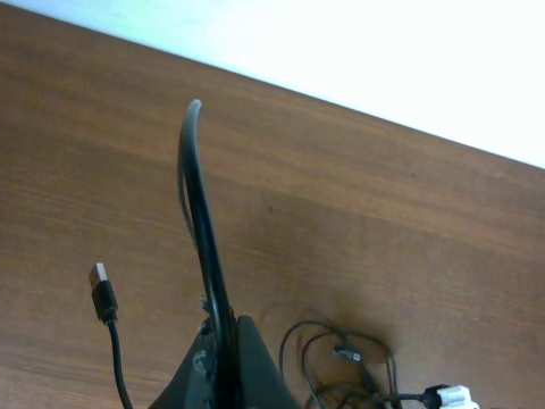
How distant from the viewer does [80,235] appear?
41.0 centimetres

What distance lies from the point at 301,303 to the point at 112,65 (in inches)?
15.43

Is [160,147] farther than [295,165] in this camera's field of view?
No

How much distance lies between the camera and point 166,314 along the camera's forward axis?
419mm

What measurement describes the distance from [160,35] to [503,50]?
38.8 cm

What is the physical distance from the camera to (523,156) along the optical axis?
0.60 metres

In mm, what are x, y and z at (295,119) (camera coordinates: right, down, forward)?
(31, -118, 520)

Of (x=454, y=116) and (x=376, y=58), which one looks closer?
(x=376, y=58)

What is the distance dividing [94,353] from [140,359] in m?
0.05

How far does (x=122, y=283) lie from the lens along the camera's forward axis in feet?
1.35

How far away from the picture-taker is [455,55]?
41.4cm

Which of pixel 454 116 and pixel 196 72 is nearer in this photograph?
pixel 196 72

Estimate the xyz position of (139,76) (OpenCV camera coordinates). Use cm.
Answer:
(-17.6, -16.8, 47.0)

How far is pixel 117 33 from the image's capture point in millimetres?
467

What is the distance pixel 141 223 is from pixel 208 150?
12.6 cm

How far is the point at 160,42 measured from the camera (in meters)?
0.47

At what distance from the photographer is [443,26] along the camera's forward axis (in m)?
0.38
